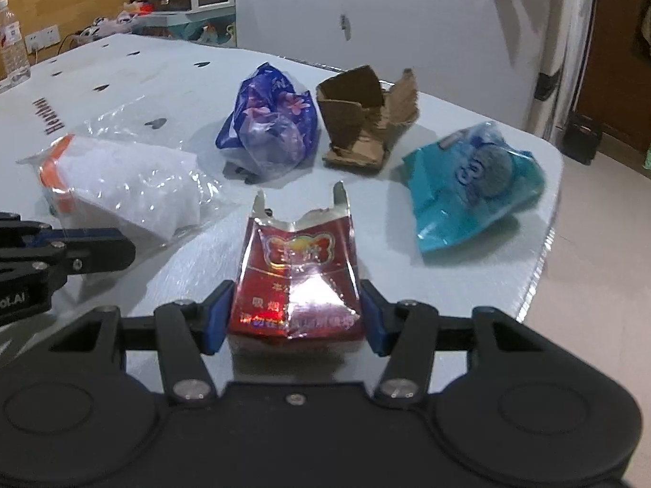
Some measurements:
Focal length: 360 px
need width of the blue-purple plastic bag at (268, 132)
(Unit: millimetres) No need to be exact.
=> 72 mm
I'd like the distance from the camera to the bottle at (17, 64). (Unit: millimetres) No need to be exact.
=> 600 mm
